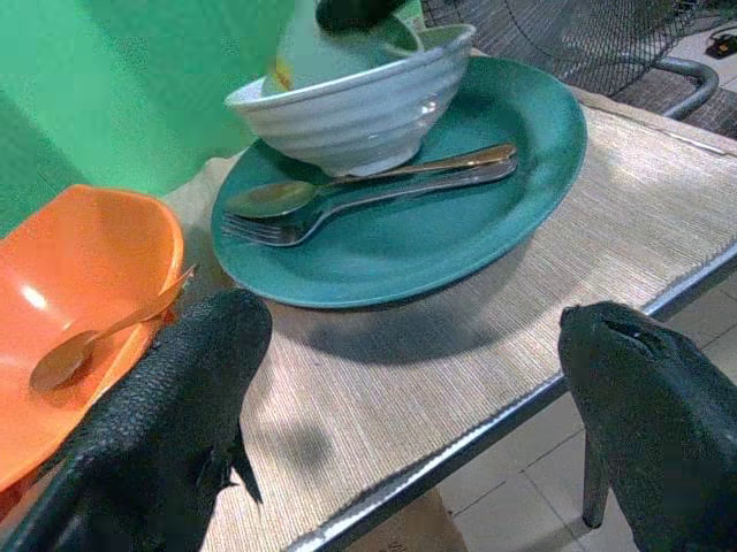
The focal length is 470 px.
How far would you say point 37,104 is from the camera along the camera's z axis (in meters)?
0.326

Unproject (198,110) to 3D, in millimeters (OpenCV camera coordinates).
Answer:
(-136, -135, 375)

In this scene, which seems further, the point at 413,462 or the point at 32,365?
the point at 32,365

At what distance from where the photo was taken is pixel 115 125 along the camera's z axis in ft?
1.166

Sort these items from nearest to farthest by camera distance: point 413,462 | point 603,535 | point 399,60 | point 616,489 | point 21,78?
1. point 616,489
2. point 413,462
3. point 399,60
4. point 21,78
5. point 603,535

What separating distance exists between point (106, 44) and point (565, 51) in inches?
20.77

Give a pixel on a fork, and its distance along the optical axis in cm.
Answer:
[302, 234], 27.1 cm

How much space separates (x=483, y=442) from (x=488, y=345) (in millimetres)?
42

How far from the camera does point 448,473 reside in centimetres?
18.9

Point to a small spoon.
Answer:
(98, 338)

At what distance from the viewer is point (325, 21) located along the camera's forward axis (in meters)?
0.241

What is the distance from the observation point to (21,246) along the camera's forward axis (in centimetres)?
28.1

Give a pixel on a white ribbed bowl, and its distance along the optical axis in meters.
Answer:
(358, 109), 0.221 meters

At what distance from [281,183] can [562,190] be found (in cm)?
16.1

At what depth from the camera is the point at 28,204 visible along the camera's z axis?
1.169ft

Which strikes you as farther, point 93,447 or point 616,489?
point 616,489

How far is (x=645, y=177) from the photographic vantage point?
243 millimetres

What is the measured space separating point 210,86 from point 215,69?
0.014 metres

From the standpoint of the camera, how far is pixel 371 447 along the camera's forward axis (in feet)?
0.648

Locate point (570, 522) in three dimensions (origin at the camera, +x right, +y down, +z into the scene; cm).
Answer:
(30.7, 37.0, 71.8)
